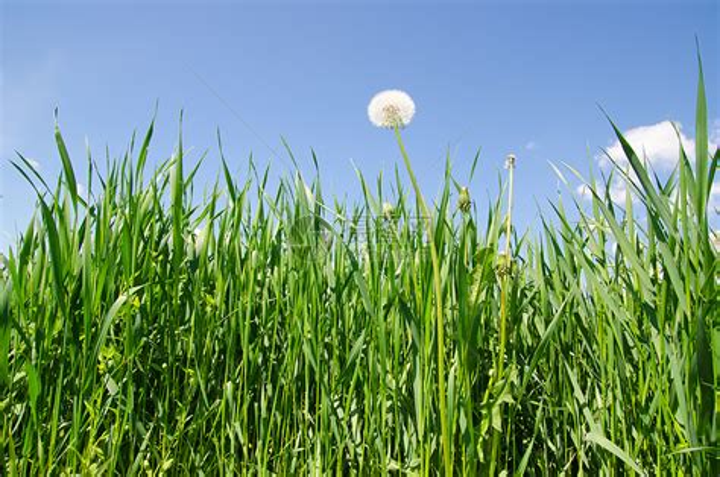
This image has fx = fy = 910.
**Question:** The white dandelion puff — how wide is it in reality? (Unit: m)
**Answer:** approx. 0.044 meters

